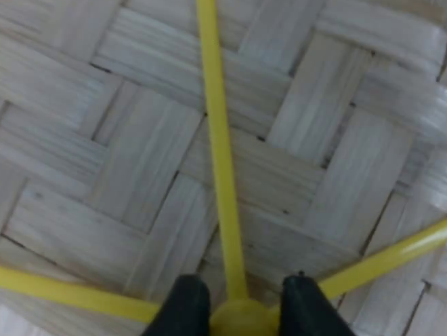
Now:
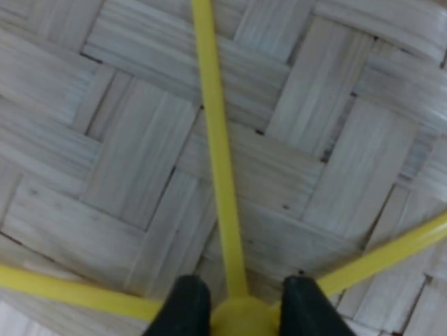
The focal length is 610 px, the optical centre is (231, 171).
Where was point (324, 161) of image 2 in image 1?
[323, 168]
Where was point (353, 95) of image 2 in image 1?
[352, 105]
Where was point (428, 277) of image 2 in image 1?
[427, 284]
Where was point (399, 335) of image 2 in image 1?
out of view
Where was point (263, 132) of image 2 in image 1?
[264, 138]
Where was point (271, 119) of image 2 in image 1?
[272, 127]
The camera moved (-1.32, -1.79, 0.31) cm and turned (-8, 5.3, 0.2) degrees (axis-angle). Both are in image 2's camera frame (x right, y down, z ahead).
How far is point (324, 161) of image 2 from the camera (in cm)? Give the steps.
Same point in image 1: (323, 168)
Lens distortion: small
Corrected for the turn = (323, 168) rotated by (8, -5.3, -0.2) degrees = (266, 82)
Parallax in y = 82 - 161 = -79 px
Pixels from centre = 82 - 171 = -89 px
Depth = (focal length × move down - pixels from centre × move ahead) / parallax = (610 × (-1.79) - (-89) × 0.31) / (-79) = (-1091.9 - (-27.59)) / (-79) = -1064.31 / (-79) = 13.5 cm
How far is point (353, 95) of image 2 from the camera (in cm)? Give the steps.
Same point in image 1: (352, 105)
Lens distortion: small
Corrected for the turn = (352, 105) rotated by (8, -5.3, -0.2) degrees = (296, 18)
Parallax in y = 18 - 95 = -77 px
Pixels from centre = 18 - 171 = -153 px
Depth = (focal length × move down - pixels from centre × move ahead) / parallax = (610 × (-1.79) - (-153) × 0.31) / (-77) = (-1091.9 - (-47.43)) / (-77) = -1044.47 / (-77) = 13.6 cm
